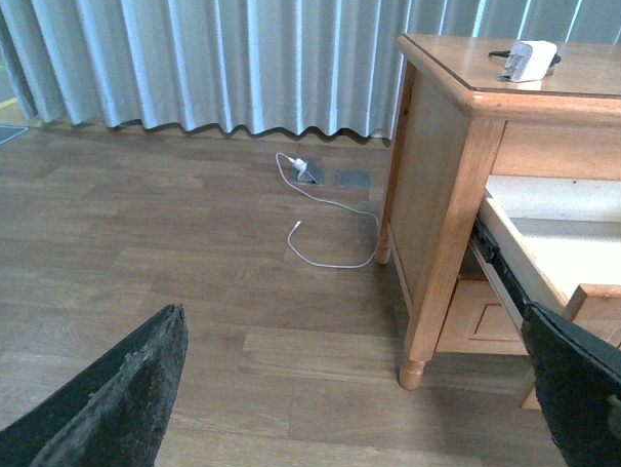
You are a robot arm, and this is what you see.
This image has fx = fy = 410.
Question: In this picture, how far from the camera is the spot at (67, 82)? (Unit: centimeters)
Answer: I'd say 159 cm.

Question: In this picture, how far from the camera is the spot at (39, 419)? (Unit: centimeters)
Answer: I'd say 6 cm.

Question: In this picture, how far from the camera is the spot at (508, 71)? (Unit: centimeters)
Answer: I'd say 43 cm.

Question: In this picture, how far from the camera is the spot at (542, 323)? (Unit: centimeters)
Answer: I'd say 9 cm.

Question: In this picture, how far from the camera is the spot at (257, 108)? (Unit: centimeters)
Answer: I'd say 164 cm.

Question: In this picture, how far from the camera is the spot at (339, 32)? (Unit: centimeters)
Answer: I'd say 147 cm.

